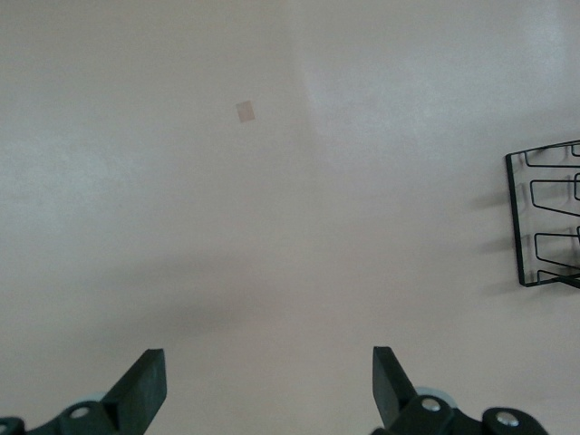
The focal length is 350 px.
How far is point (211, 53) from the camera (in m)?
0.538
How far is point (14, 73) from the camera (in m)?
0.537
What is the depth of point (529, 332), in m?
0.602
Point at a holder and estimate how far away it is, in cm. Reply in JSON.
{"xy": [518, 222], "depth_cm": 57.7}
